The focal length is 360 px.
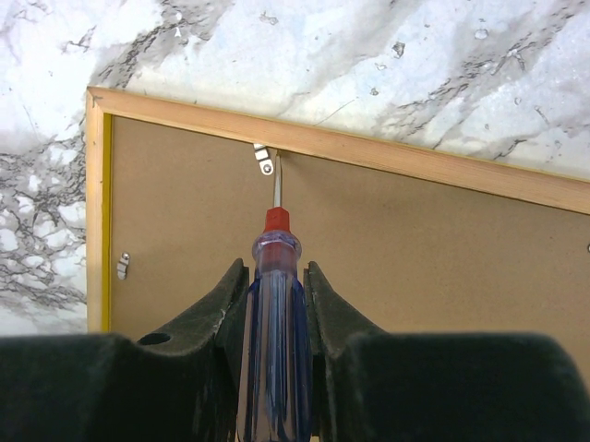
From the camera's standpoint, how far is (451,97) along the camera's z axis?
0.20 meters

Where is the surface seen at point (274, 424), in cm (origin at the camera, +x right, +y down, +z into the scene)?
(-0.5, 5.0, 8.8)

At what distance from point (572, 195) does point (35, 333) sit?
44.1cm

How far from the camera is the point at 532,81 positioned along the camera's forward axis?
0.18 meters

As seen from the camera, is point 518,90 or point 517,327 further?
point 517,327

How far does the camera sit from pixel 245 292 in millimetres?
106

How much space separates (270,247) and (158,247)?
157 mm

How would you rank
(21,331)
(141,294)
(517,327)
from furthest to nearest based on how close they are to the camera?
(21,331) > (141,294) > (517,327)

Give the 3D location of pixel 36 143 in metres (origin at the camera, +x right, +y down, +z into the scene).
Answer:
(-0.206, -0.062, 0.287)

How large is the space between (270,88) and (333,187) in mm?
73

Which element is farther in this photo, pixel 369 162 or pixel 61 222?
pixel 61 222

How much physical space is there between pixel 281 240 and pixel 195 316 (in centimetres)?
5.8

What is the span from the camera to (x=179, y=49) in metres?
0.23

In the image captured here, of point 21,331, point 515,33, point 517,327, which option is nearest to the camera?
point 515,33

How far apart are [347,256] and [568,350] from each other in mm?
139

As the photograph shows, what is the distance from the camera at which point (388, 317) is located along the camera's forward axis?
0.23 metres

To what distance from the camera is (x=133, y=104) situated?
0.763 feet

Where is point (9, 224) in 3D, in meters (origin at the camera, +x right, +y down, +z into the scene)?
(-0.252, 0.003, 0.318)

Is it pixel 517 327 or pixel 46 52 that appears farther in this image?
pixel 46 52

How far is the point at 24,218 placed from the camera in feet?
1.02

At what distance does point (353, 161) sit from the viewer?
209 mm

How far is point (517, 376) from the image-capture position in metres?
0.03

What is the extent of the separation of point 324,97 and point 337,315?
0.16 meters
